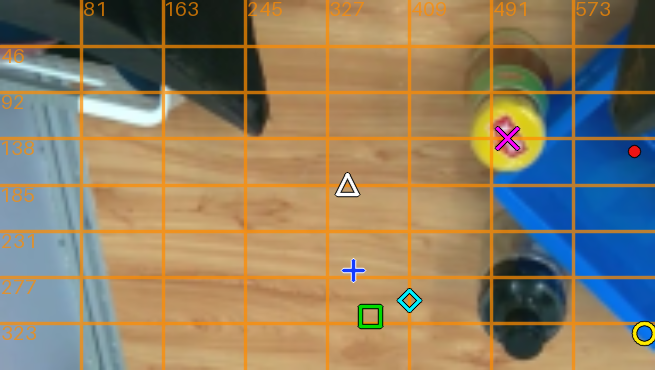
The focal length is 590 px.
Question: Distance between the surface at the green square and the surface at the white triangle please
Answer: 12.9 cm

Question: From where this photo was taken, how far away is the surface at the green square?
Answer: 53.2 cm

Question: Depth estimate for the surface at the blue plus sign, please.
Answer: 51.9 cm

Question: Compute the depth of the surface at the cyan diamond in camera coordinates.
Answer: 51.5 cm

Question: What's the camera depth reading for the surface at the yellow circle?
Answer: 37.5 cm

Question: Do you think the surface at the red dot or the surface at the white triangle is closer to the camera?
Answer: the surface at the red dot

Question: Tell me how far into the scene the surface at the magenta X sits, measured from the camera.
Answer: 25.0 cm

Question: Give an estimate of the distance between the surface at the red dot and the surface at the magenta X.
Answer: 22.2 cm

